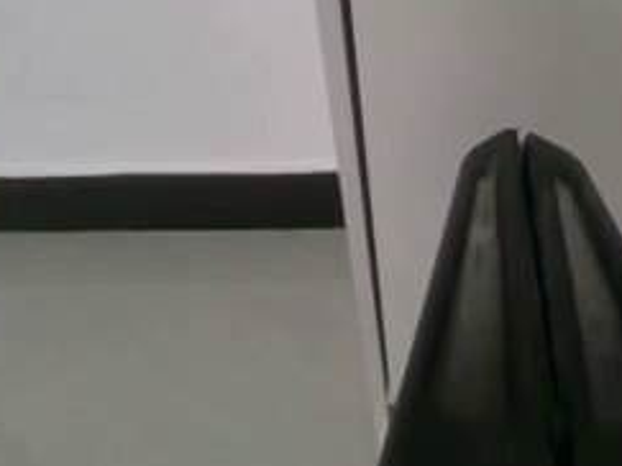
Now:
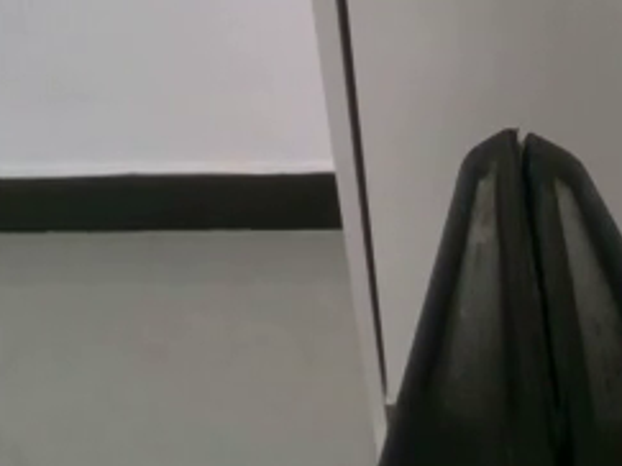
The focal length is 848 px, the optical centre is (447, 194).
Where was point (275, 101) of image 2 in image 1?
[277, 100]
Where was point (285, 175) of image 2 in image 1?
[288, 174]
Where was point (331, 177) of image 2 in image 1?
[334, 177]
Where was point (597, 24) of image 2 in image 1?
[601, 24]
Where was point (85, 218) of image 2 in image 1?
[88, 218]
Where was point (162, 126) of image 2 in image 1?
[164, 126]
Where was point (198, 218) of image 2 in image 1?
[200, 218]
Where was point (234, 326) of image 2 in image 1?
[236, 325]
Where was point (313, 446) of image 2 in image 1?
[315, 446]
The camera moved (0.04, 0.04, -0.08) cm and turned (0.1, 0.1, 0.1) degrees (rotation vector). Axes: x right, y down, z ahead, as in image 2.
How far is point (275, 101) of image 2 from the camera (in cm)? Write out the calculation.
In image 1: (277, 100)
Lens distortion: small
Without the rotation = (277, 100) rotated by (-0.1, -0.1, -0.1) degrees = (275, 102)
Shift in y = 102 − 101 = 1 px, too small to triangulate
Estimated depth ≈ 70.1 cm
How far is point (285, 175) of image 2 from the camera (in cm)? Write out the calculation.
In image 1: (288, 174)
Lens distortion: small
Without the rotation = (288, 174) rotated by (-0.1, -0.1, -0.1) degrees = (286, 176)
Shift in x = 286 − 285 = 1 px, too small to triangulate
Estimated depth ≈ 75.5 cm
